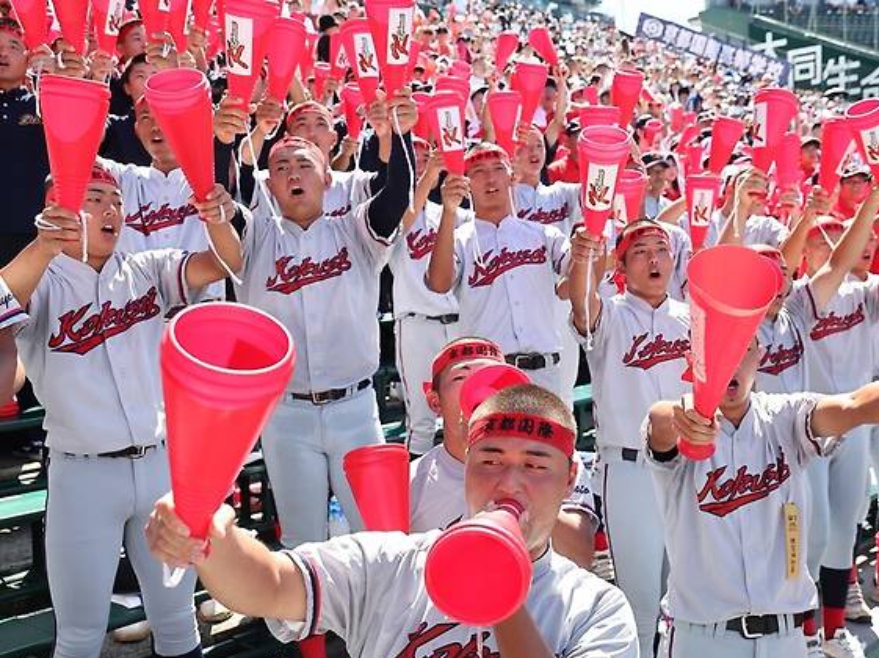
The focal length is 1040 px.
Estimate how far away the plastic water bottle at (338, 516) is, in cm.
469.5
